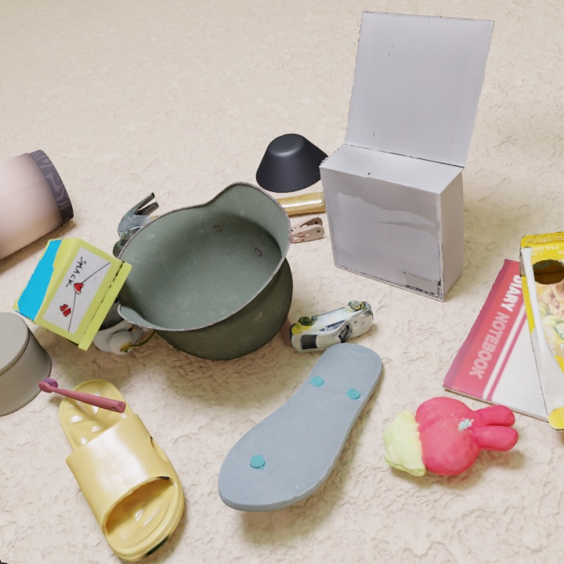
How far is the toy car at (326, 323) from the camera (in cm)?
87.0
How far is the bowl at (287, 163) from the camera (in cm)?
116.1
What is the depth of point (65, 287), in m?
0.90
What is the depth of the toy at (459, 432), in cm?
72.6
